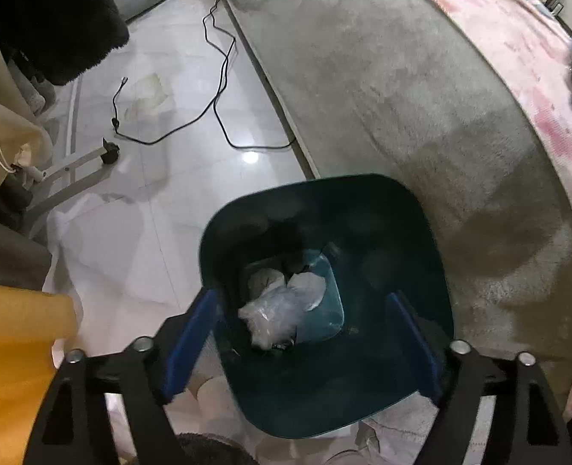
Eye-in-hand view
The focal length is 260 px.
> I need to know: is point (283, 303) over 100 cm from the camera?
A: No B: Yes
A
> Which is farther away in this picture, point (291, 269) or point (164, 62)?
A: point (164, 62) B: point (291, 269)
A
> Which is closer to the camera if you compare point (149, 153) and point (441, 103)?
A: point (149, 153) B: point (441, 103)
B
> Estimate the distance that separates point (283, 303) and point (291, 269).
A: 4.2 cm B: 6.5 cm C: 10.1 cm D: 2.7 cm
B
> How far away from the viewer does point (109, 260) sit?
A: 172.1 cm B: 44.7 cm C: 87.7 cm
B
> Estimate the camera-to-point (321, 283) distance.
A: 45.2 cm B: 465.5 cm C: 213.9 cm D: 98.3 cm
A
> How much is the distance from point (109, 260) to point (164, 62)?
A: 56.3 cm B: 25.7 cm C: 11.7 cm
A
